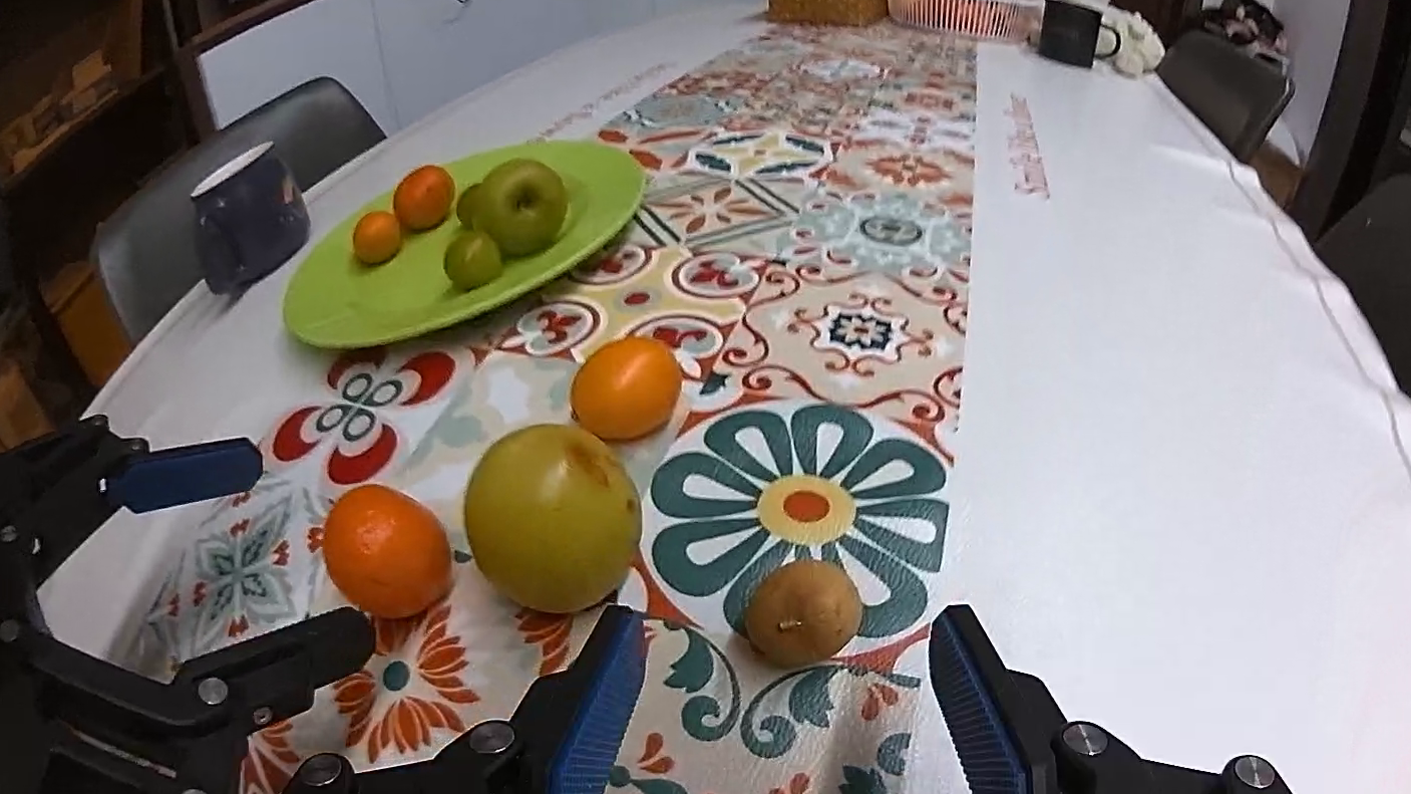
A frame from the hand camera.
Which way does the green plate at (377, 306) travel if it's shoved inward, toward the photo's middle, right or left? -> Right.
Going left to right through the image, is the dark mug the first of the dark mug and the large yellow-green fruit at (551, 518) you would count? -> No.
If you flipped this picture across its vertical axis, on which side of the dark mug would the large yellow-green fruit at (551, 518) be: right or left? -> Right.
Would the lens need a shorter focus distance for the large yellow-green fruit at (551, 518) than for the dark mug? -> Yes.
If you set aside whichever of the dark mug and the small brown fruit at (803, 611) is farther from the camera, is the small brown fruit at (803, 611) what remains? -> Yes.
